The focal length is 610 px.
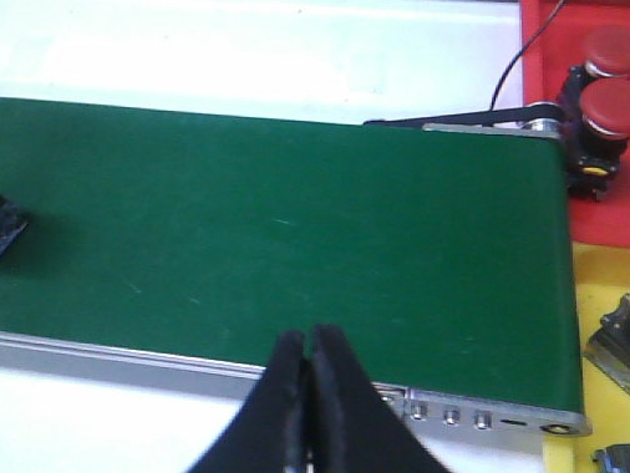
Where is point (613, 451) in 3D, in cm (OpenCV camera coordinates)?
(14.0, 10.0, 29.6)

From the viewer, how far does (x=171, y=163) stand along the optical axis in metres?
0.348

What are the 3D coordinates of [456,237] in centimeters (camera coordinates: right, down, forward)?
(7.3, 0.0, 31.6)

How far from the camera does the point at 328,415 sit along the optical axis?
8.4cm

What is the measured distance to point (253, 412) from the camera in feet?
0.274

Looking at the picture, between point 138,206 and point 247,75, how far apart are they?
0.181 metres

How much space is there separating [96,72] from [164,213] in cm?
21.3

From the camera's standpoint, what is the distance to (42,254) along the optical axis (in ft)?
1.064

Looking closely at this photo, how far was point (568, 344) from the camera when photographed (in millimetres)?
287

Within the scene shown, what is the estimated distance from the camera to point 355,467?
7.1cm

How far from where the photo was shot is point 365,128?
351 millimetres

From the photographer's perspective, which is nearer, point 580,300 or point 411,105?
point 580,300

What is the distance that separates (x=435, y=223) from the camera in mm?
321

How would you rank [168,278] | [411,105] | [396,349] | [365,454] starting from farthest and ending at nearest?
[411,105], [168,278], [396,349], [365,454]

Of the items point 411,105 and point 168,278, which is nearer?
point 168,278

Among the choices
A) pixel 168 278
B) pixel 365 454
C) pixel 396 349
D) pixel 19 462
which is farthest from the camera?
pixel 19 462

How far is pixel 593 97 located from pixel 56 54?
0.405 meters

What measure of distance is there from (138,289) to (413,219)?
0.480ft

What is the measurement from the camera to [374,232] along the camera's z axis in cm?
32.1

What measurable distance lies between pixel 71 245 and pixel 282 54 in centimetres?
24.0

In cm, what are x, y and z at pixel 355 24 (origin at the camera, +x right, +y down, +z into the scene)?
(3.3, -17.3, 49.4)

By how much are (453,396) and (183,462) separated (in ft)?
0.511

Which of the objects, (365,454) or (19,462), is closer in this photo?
(365,454)
